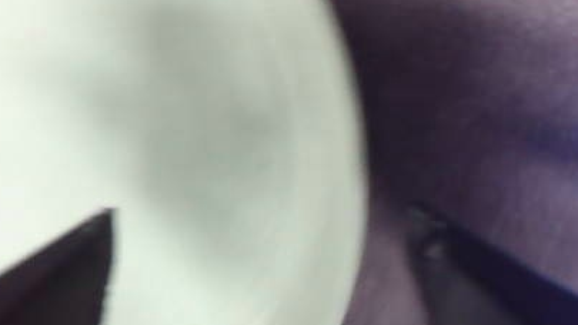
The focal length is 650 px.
**Question:** If the hand keeps moving straight where it points, how far until the fingertips are level with the cream-white plate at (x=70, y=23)?
A: 0.085 m
B: 0.041 m
**Answer:** A

**Question:** Which side of the fingers is the cream-white plate on, and how far over?
A: left by 0.061 m
B: right by 0.061 m
**Answer:** A

**Question:** Give the up/down error between the gripper's forward axis and the cream-white plate, measured in the wrist camera view.
A: up by 0.022 m
B: down by 0.022 m
**Answer:** A

